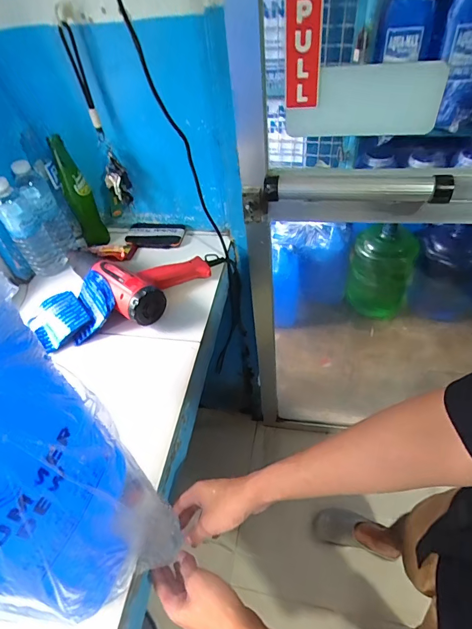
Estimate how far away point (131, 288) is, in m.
0.71
